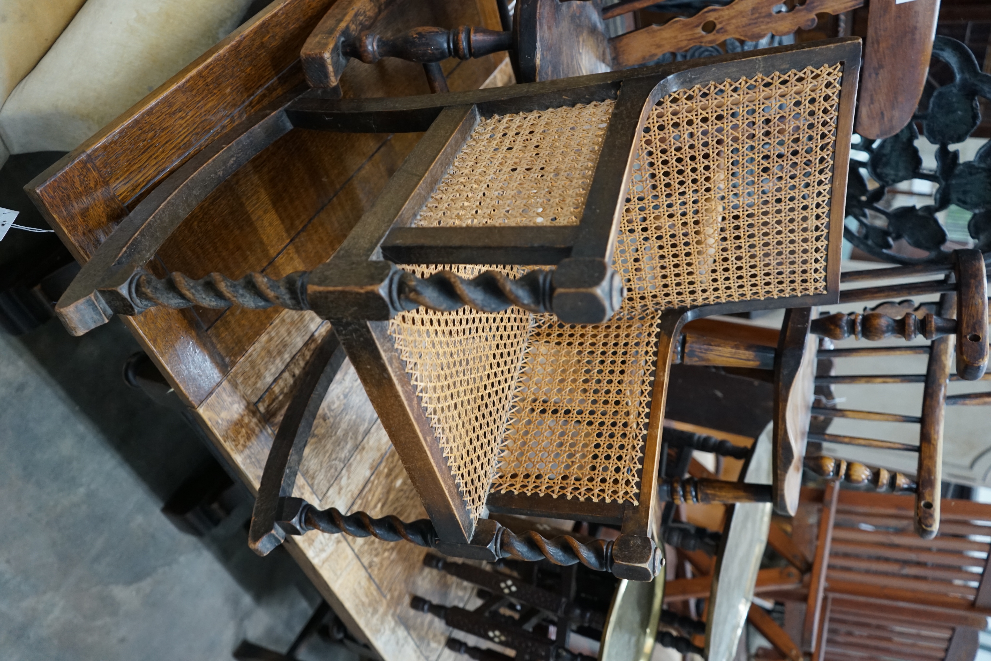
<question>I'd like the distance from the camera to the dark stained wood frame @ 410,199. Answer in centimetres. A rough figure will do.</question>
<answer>Estimated at 73 cm.</answer>
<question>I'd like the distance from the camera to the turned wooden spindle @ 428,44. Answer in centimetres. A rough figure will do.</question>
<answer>Estimated at 94 cm.</answer>
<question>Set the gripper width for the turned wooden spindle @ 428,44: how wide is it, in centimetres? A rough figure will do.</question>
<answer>Best guess: 4 cm.</answer>
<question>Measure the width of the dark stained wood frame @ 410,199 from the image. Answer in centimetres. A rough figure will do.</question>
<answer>It's about 38 cm across.</answer>
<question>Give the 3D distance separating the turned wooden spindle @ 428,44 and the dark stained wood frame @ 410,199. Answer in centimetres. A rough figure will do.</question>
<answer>Estimated: 29 cm.</answer>
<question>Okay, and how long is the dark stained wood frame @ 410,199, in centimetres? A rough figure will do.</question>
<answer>It measures roughly 72 cm.</answer>
